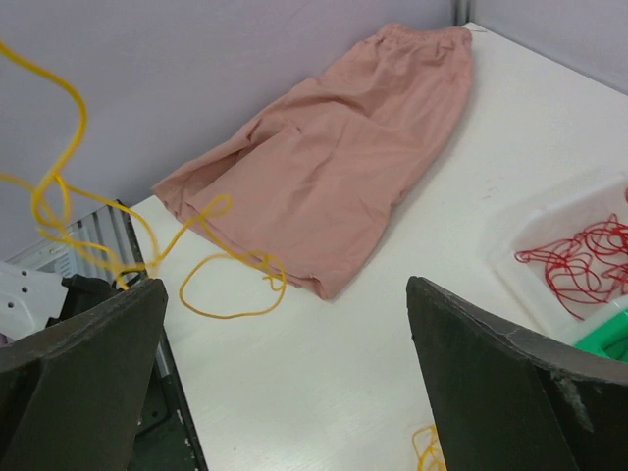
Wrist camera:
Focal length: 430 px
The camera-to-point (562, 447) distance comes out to 6.8 cm.
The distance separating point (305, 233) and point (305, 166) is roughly 11.6 cm.
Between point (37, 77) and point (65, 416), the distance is 62.8 cm.
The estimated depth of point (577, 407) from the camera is 6.4 cm.
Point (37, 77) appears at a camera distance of 55.2 cm.
